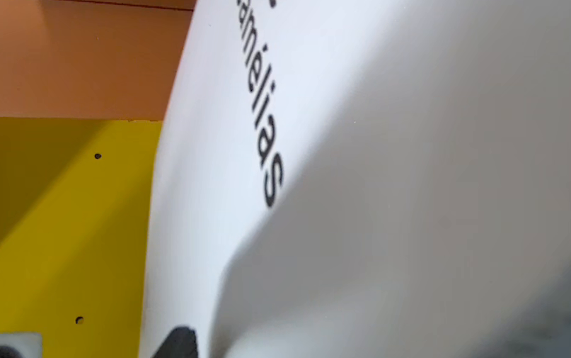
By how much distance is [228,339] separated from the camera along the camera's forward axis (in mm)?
107

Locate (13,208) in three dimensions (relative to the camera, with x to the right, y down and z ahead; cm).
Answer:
(-22.2, 1.8, 41.3)

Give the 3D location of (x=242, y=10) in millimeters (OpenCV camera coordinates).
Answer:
(-12, -44, 126)

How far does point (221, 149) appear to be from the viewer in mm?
131

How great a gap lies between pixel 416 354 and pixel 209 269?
0.244 feet

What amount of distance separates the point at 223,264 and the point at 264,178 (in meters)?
0.027

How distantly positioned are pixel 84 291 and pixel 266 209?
35.1 centimetres

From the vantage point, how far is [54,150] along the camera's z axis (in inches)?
17.16

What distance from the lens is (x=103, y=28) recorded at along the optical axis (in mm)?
524

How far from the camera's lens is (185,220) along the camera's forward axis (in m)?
0.162

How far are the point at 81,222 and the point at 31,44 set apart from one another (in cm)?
24.4

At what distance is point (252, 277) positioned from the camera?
0.324ft

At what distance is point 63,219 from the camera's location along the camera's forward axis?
41.9cm

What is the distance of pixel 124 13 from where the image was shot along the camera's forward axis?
505 mm

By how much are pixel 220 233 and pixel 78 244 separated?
0.333 metres

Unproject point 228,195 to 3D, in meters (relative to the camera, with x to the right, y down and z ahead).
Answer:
(-0.014, 0.003, 0.120)

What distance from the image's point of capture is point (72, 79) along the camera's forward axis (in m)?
0.606
